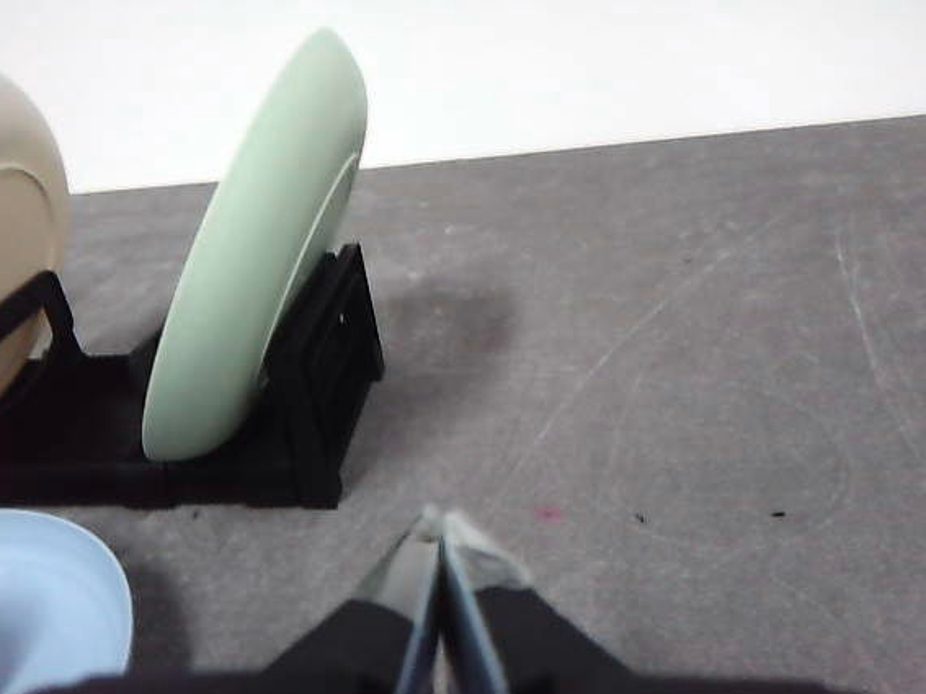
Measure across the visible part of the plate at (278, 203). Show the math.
Real size ≈ 17.7 cm
Opposite edges: (154, 460), (351, 57)
Apparent size = √((351 - 154)² + (460 - 57)²) = 449 px
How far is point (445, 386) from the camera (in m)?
0.398
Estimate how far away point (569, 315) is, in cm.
44.6
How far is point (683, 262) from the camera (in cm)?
48.7
